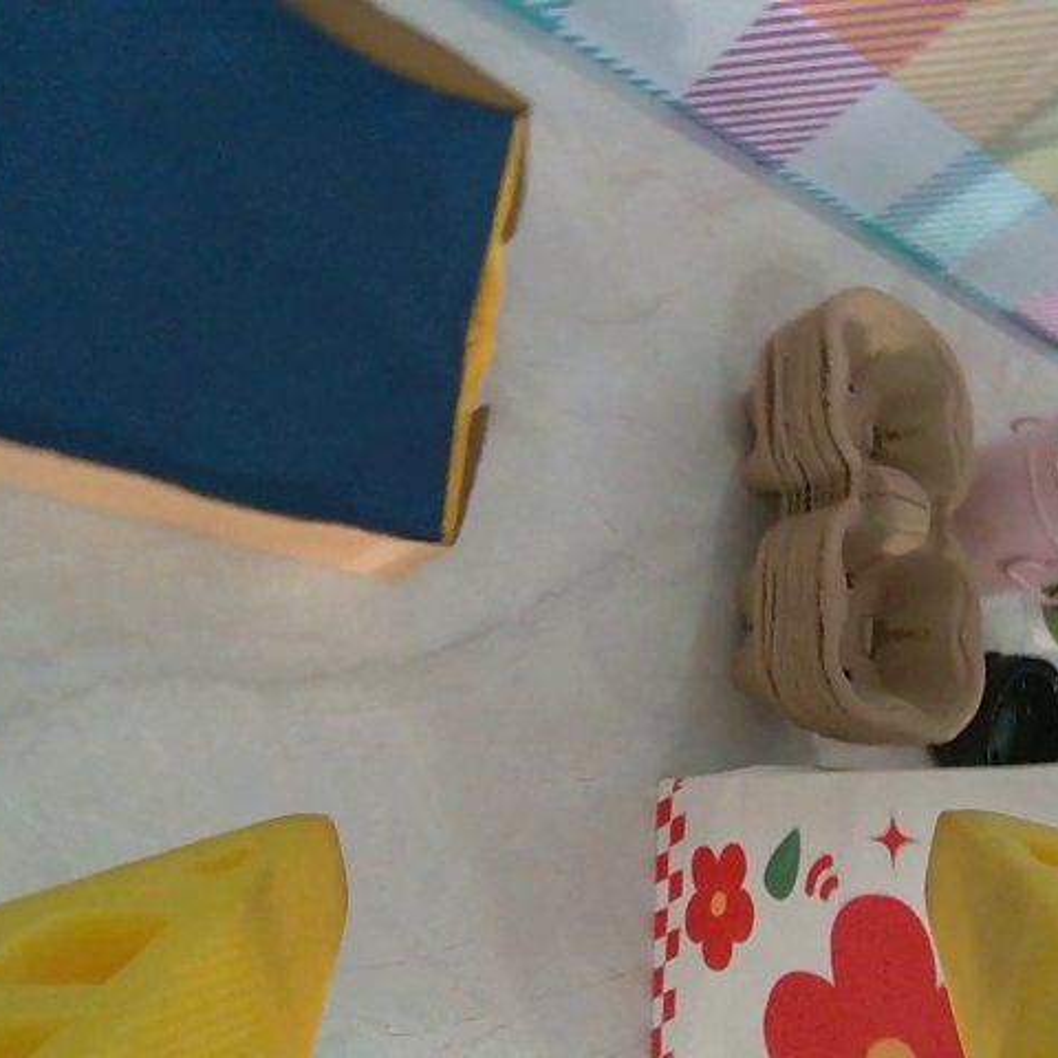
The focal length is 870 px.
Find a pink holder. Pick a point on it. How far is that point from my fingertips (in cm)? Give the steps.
Where the fingertips would meet: at (634, 859), depth ≈ 9.3 cm
Pink holder: at (1019, 530), depth ≈ 46.2 cm
Forward = object depth − fingertip depth = 46.2 − 9.3 = 36.9 cm
Right of the fingertips ≈ 21.0 cm
Down from the fingertips ≈ -3.6 cm
Distance = √(forward² + right² + down²) = √(36.9² + 21.0² + (-3.6)²) = 42.6 cm
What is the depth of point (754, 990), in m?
0.312
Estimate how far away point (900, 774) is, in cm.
28.2
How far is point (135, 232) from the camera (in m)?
0.282
